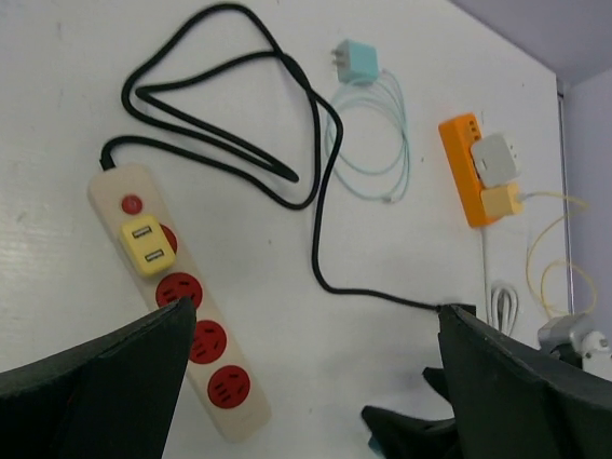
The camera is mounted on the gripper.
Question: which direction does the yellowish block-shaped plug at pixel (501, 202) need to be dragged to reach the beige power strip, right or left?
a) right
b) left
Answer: b

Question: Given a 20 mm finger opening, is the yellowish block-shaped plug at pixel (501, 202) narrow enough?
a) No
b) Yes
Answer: a

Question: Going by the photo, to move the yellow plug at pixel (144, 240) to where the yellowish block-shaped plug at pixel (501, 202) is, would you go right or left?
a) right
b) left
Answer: a

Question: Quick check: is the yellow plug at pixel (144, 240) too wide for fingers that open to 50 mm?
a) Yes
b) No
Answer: b

